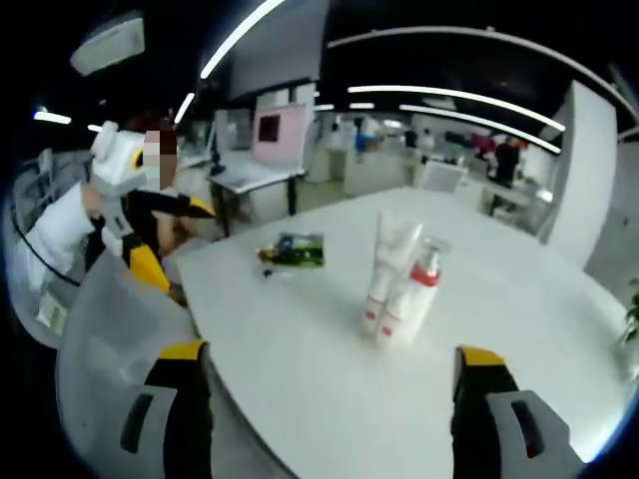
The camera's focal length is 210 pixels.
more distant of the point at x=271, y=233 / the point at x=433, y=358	the point at x=271, y=233
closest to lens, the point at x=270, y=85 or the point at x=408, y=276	the point at x=408, y=276
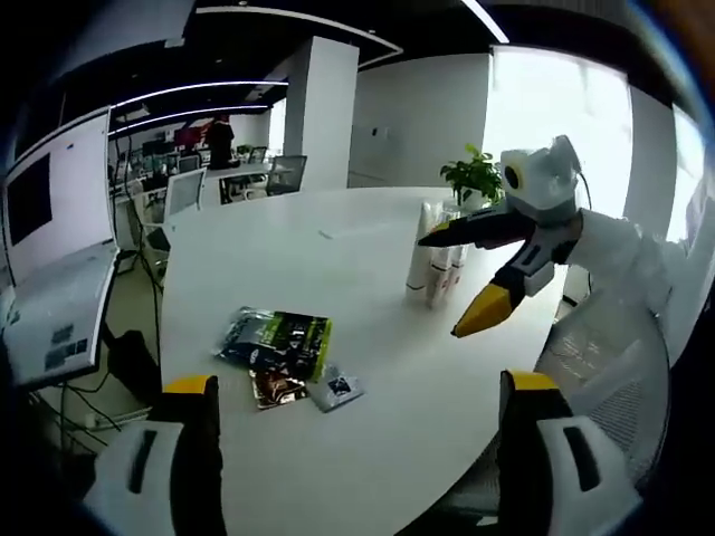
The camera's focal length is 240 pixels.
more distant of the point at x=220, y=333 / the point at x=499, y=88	the point at x=499, y=88
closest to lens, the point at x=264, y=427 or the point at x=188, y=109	the point at x=264, y=427
